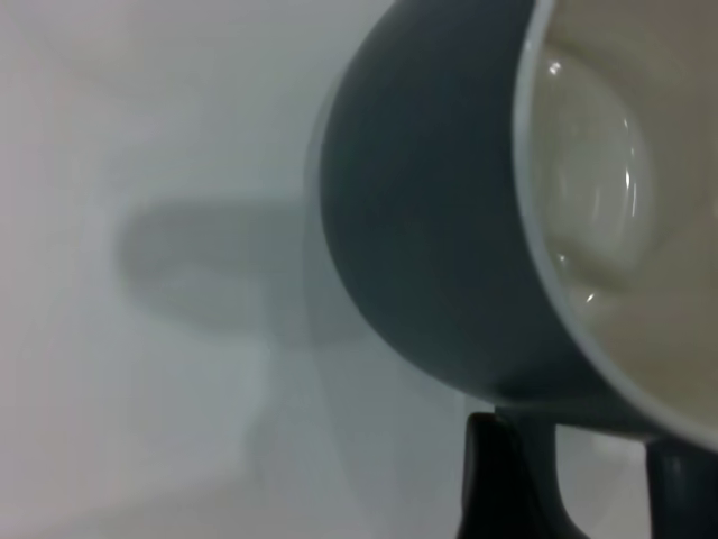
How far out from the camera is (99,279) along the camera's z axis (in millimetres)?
148

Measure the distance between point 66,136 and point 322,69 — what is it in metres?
0.057

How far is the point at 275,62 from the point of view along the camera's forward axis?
0.154 metres

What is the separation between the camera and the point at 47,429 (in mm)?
148

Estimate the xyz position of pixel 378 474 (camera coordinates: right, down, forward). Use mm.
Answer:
(6, 49, 167)

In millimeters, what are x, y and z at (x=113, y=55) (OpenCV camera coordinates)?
(-51, -47, 146)

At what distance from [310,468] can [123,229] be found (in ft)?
0.230

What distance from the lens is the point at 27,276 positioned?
0.475 feet

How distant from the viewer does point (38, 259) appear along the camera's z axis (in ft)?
0.476

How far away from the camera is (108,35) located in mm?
145

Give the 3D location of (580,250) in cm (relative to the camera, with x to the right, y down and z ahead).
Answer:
(6.0, -0.6, 18.2)

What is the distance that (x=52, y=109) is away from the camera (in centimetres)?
14.4

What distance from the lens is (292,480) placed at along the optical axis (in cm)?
16.2

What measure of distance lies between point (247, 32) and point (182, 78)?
0.018 metres

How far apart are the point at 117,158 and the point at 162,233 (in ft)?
0.060

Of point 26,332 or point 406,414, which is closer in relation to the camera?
point 26,332

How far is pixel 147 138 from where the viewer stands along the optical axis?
5.85 inches

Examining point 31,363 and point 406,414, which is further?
point 406,414

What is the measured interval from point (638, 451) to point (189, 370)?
0.401 feet

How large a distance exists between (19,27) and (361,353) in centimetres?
10.2
